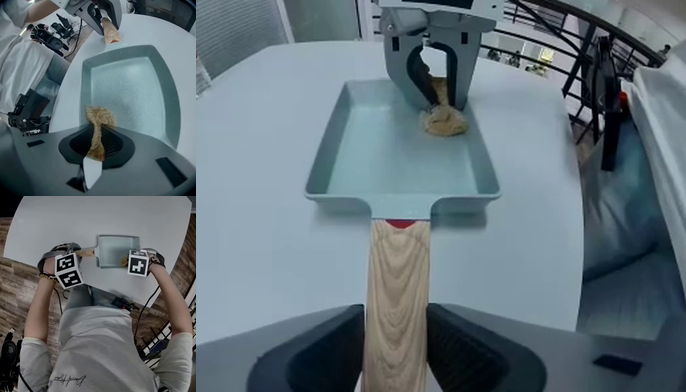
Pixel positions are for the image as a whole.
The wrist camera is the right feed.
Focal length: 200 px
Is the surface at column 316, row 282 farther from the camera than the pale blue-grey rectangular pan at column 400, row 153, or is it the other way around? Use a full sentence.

Comparing the surface at column 316, row 282 with the pale blue-grey rectangular pan at column 400, row 153, the object at greater depth is the pale blue-grey rectangular pan at column 400, row 153.

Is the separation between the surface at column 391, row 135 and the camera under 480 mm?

Yes.

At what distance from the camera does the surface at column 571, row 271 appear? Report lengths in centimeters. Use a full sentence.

The depth of the surface at column 571, row 271 is 17.4 cm.

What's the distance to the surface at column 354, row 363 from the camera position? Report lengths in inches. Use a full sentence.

Along the camera's viewing axis, the surface at column 354, row 363 is 2.8 in out.

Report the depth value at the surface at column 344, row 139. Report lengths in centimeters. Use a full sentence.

From the lens, the surface at column 344, row 139 is about 21.5 cm away.

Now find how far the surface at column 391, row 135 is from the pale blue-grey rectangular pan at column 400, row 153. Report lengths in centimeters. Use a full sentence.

The straight-line distance between the pale blue-grey rectangular pan at column 400, row 153 and the surface at column 391, row 135 is 3.4 cm.

